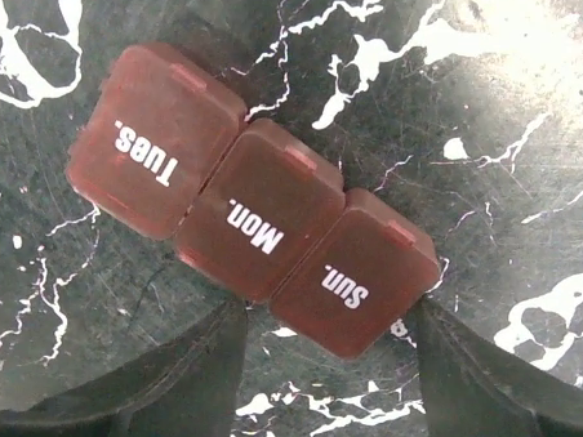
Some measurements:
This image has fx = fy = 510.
Is the pill box located at 250,213 further away from the camera than pixel 44,152? (yes/no)
Answer: No
quick q: pixel 34,361 under 100 mm from the cam? (yes/no)
Answer: No
Length of the straight line joining the table located at 565,123 and pixel 475,196, in mm?
Answer: 28
The table located at 565,123 closer than 70 mm to the lens? (yes/no)
Answer: No
Pixel 410,417: how much farther than pixel 377,209, in mm?
Answer: 50
